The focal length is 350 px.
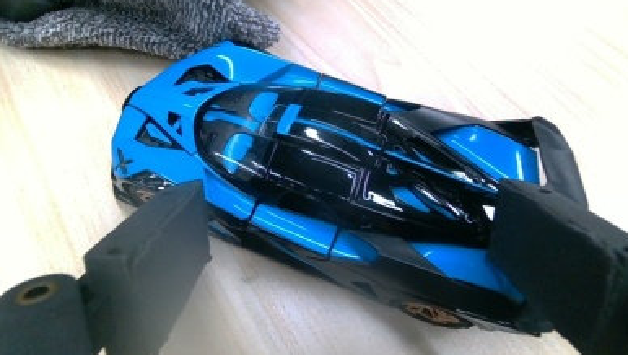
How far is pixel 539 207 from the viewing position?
70mm

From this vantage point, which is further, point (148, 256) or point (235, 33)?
point (235, 33)

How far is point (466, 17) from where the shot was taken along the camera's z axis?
0.188 metres

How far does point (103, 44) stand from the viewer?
15.4 centimetres

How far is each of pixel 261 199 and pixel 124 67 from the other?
10.2 cm

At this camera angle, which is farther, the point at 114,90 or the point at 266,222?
the point at 114,90

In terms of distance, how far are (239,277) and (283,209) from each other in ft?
0.106

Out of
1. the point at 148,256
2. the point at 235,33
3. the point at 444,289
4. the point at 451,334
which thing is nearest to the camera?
the point at 148,256

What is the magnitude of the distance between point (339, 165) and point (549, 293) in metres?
0.056

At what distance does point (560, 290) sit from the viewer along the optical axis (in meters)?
0.065

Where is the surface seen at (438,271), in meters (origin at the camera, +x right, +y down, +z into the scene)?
(0.032, 0.024, 0.092)

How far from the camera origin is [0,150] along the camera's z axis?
0.432ft

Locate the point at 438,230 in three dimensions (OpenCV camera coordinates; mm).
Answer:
(34, 14, 96)

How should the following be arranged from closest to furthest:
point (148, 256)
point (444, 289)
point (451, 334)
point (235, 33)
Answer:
1. point (148, 256)
2. point (444, 289)
3. point (451, 334)
4. point (235, 33)

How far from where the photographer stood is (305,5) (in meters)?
0.183

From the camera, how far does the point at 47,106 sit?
0.142 m

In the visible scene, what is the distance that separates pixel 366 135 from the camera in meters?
0.103

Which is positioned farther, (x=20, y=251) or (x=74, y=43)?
(x=74, y=43)

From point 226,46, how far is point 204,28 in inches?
0.82

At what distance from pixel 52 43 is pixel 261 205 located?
13.0 centimetres

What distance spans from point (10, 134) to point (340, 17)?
6.02 inches

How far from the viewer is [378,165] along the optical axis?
0.099 metres

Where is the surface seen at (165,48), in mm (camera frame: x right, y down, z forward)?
(-64, -55, 151)
